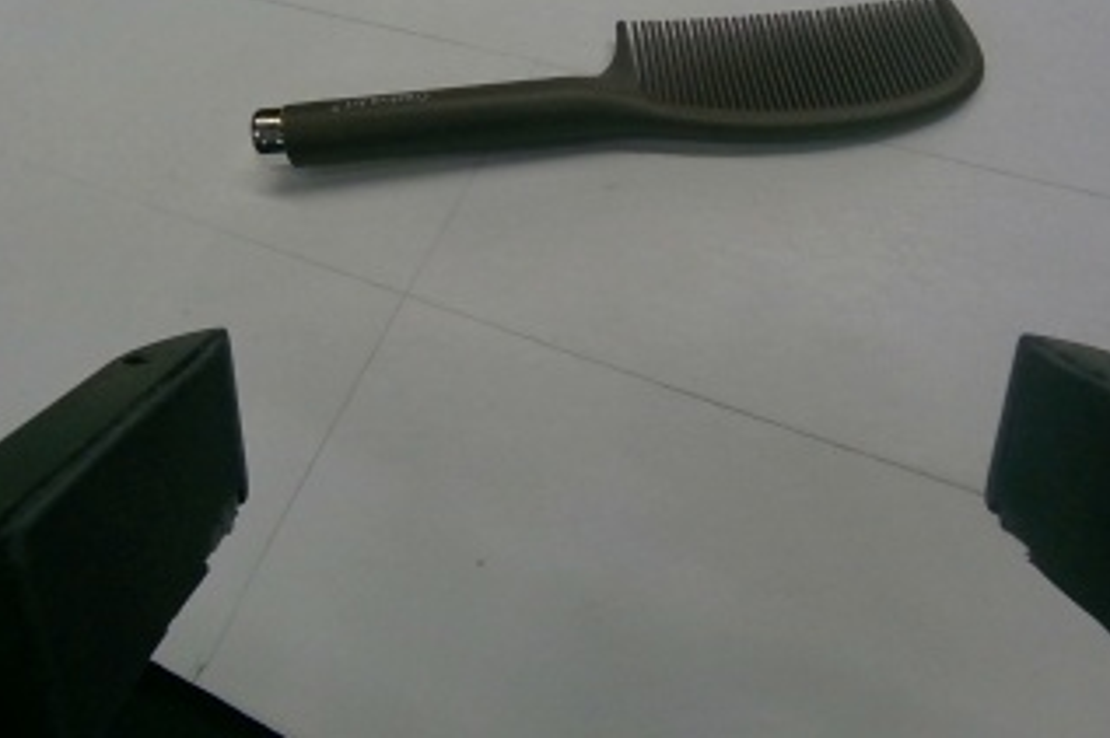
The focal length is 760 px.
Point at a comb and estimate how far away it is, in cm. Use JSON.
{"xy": [642, 82], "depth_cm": 23.2}
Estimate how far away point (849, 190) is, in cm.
21.4
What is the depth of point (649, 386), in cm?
19.6
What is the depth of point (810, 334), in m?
0.197
